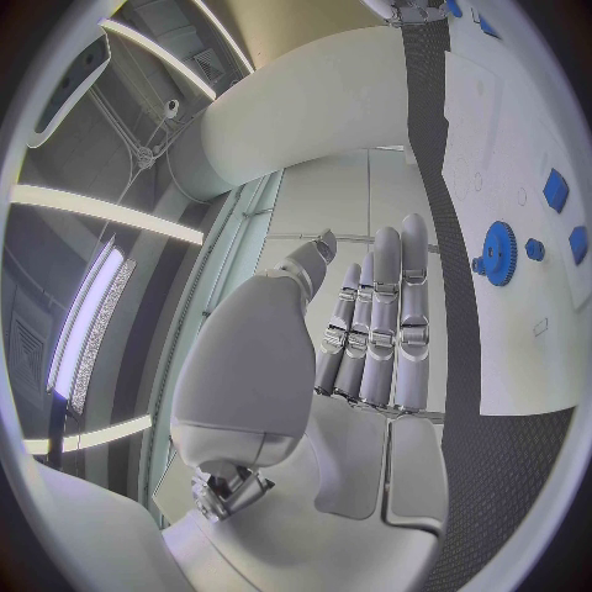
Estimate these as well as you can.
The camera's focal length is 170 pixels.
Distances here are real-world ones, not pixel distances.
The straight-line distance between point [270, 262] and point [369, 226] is 0.796 m.
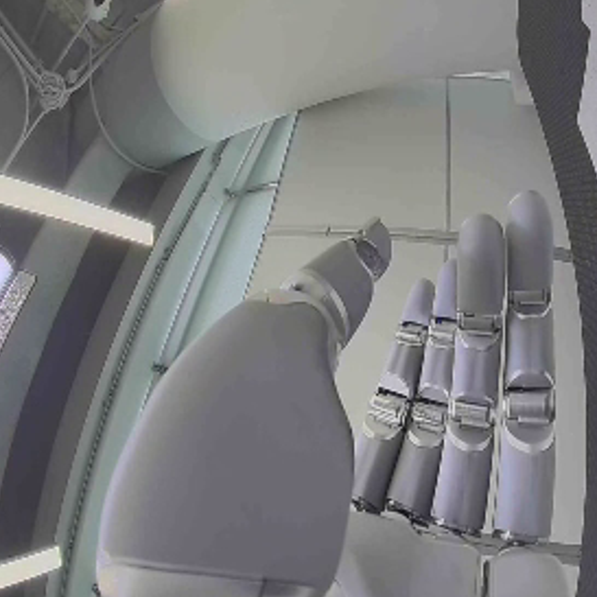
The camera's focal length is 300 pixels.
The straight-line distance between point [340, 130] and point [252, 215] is 0.741 m.
